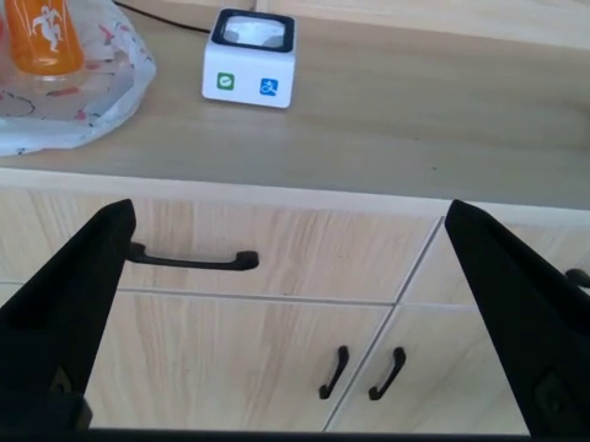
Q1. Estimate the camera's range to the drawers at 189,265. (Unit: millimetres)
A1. The camera is 368 mm from the drawers at 189,265.

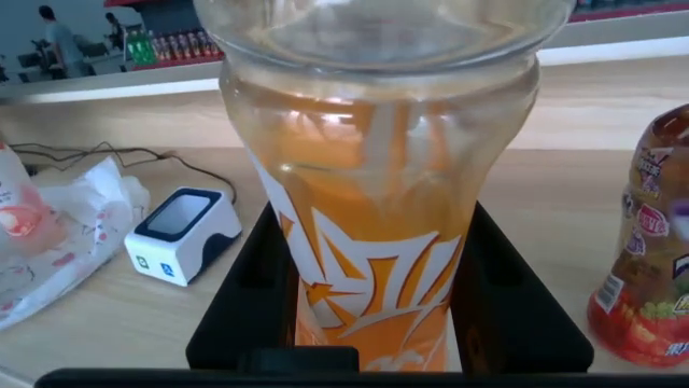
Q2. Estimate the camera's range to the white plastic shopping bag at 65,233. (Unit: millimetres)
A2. The camera is 559 mm from the white plastic shopping bag at 65,233.

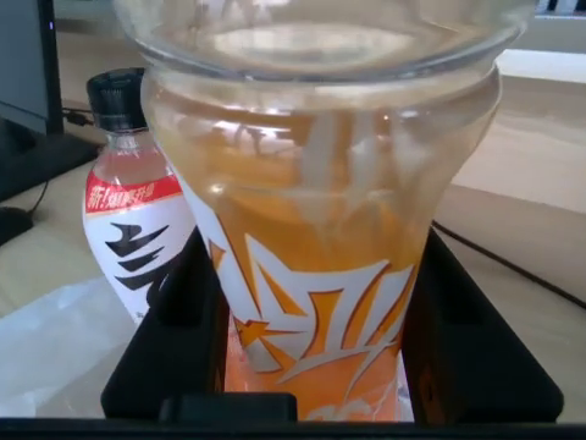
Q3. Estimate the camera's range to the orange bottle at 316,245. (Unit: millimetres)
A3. The camera is 70 mm from the orange bottle at 316,245.

